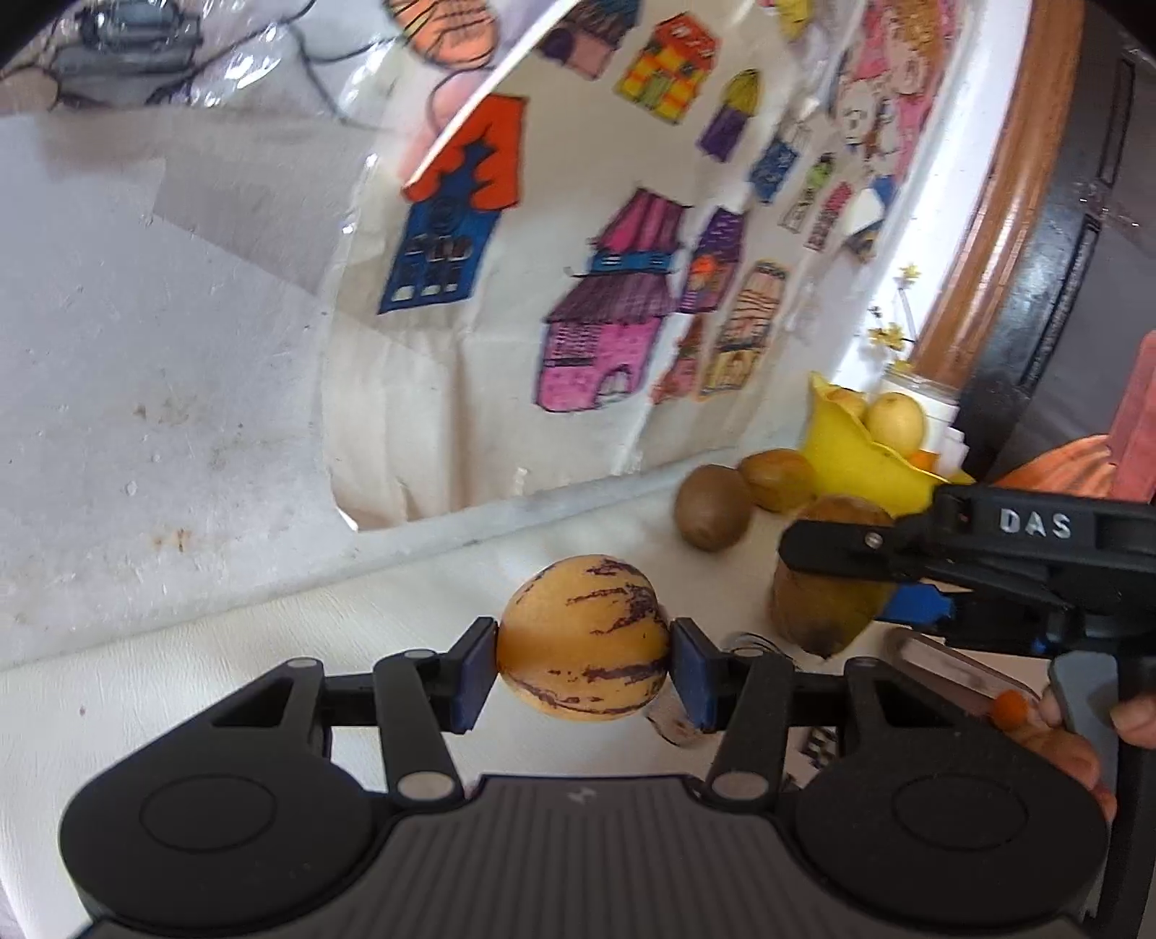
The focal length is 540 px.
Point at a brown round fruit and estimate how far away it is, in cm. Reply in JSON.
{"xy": [712, 503], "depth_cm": 33.0}
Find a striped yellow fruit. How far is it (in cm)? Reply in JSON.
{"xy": [584, 637], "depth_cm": 13.3}
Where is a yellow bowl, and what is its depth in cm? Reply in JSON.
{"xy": [849, 461], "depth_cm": 43.1}
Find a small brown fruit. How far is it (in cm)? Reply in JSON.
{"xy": [821, 614], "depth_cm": 17.8}
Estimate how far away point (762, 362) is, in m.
0.388
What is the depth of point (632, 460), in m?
0.317
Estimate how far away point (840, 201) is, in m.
0.323
